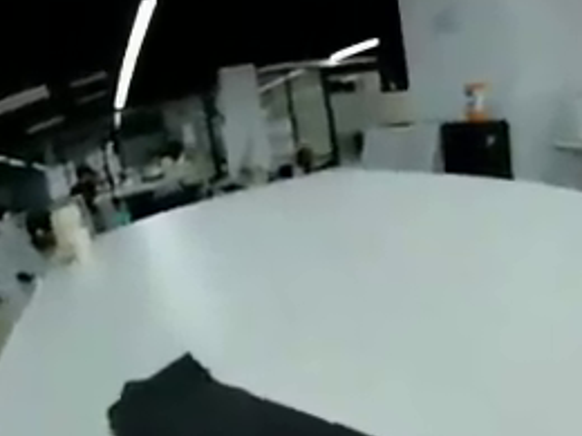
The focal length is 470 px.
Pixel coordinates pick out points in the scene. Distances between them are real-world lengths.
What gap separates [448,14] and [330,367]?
10.857 feet

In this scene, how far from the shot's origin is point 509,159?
2.62 meters

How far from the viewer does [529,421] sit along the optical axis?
25.3 centimetres

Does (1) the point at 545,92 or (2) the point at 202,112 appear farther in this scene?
(2) the point at 202,112

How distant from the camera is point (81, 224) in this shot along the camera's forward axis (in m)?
1.28

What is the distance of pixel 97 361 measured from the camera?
500mm

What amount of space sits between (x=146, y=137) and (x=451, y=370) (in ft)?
17.71

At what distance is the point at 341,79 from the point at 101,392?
5.12 metres

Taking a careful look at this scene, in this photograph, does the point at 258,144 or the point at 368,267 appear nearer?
the point at 368,267

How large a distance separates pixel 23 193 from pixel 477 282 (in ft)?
18.60

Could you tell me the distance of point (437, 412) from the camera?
28.6cm

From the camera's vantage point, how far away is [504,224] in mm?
697

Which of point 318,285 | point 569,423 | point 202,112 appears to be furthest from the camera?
point 202,112

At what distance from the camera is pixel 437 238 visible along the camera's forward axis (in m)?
0.68

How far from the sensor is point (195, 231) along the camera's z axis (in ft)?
3.71

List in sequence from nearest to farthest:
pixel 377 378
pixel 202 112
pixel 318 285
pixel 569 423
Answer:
pixel 569 423 < pixel 377 378 < pixel 318 285 < pixel 202 112

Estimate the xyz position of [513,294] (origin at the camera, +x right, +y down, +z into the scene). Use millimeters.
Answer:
(227, 70, 444)

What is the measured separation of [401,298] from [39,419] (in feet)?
1.31

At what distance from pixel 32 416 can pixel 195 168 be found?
16.618 feet

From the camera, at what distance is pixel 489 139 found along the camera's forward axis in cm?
255.3

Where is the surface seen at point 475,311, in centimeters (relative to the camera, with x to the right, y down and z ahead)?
(17.5, 8.5, 42.0)

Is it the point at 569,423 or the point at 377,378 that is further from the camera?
the point at 377,378

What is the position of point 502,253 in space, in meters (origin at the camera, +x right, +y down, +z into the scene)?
(0.269, 0.037, 0.566)
